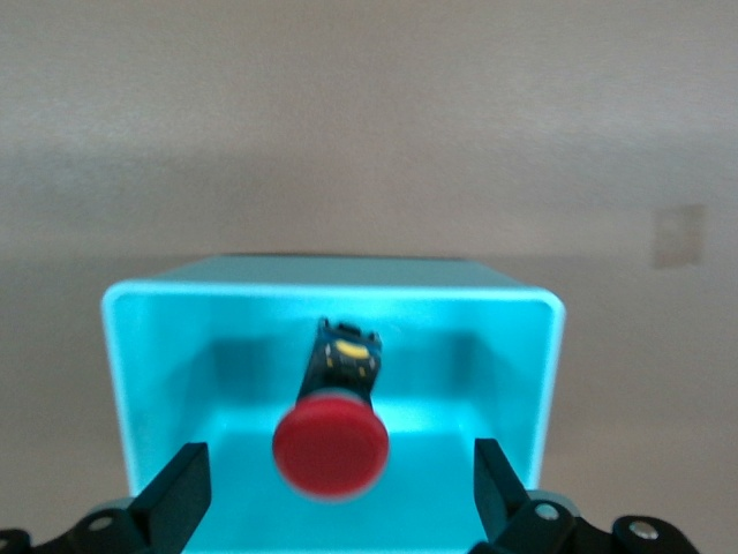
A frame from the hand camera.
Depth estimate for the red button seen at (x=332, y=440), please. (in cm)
14.1 centimetres.
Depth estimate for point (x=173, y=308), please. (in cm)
17.4 centimetres.
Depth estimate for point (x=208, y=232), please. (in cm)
20.2 centimetres.
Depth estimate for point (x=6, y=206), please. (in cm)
19.6 centimetres.
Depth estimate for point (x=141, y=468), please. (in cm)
15.6 centimetres.
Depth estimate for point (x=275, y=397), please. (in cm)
22.5 centimetres.
